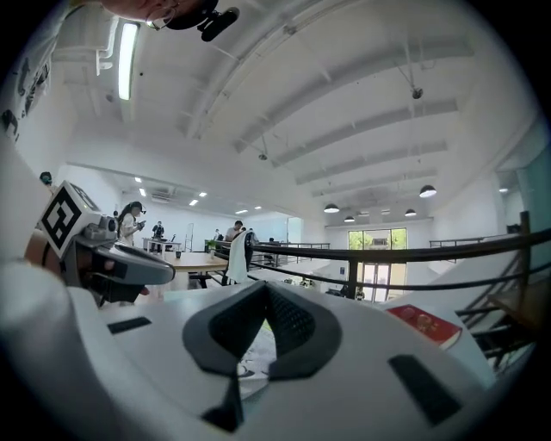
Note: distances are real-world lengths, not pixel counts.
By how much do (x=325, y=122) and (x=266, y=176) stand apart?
2.394 metres

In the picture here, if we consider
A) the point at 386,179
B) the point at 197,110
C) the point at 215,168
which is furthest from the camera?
the point at 386,179

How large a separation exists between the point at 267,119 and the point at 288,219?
13.496 feet

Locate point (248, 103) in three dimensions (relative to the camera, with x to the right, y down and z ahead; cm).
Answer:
(-44.4, -230.2, 209.2)

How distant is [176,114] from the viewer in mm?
1962

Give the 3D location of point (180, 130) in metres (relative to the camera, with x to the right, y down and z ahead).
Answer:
(-2.214, -2.161, 2.448)

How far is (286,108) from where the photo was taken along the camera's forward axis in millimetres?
2187

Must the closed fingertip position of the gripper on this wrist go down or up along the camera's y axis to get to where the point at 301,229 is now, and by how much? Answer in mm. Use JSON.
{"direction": "down", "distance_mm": 438}

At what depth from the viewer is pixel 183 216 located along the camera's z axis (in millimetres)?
5738

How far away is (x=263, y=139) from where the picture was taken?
302.0cm

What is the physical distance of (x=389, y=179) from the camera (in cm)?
376.8

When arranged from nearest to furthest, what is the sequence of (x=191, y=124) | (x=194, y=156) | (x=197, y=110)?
(x=197, y=110) < (x=191, y=124) < (x=194, y=156)

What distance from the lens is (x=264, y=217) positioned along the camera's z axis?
6.157 metres

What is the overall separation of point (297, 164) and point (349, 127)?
6.783 ft

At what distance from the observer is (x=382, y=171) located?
3.626 m

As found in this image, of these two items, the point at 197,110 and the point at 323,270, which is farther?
the point at 323,270

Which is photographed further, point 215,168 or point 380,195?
point 380,195

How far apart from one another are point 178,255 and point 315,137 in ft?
13.017

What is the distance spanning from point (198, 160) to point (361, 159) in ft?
15.891

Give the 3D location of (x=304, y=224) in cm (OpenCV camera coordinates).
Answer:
(150.4, 27.0, 567.0)

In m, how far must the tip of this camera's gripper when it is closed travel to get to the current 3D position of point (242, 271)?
1.077

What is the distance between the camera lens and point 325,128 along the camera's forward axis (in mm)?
2732

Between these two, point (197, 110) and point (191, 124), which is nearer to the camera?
point (197, 110)

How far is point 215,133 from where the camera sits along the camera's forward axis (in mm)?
2810

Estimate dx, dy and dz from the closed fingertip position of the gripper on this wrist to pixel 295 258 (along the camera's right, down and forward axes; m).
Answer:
(1.101, 1.711, 5.347)

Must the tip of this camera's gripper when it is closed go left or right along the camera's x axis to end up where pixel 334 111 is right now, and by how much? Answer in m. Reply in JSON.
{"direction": "right", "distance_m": 1.408}

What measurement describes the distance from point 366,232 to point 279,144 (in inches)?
215.74
